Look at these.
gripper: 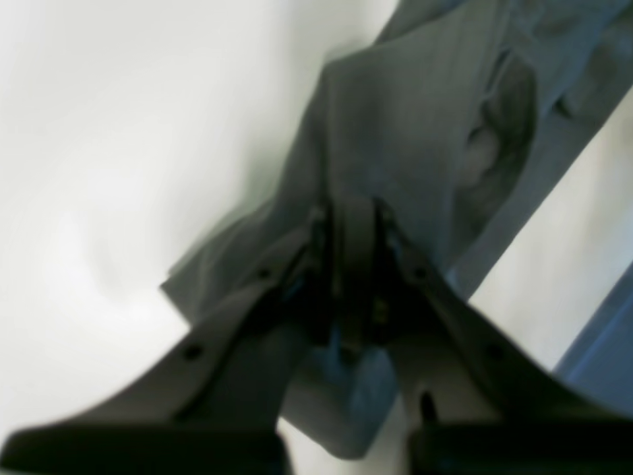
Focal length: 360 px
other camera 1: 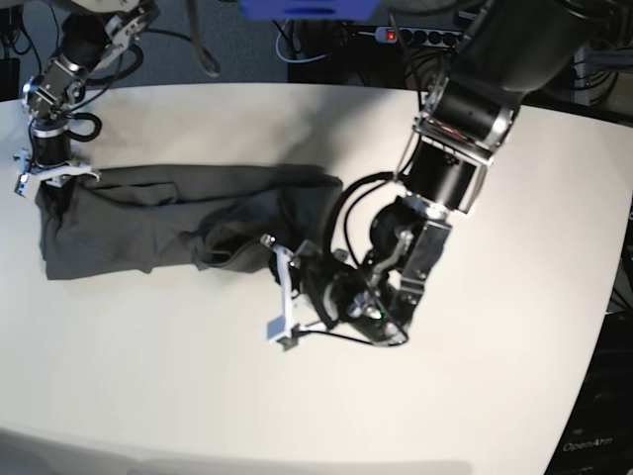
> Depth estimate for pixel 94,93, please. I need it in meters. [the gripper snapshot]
0.138 m
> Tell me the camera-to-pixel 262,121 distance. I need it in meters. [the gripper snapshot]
0.155 m
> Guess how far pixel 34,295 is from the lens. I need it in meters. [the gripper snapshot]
0.146 m
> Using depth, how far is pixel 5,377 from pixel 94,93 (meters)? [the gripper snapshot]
0.116 m
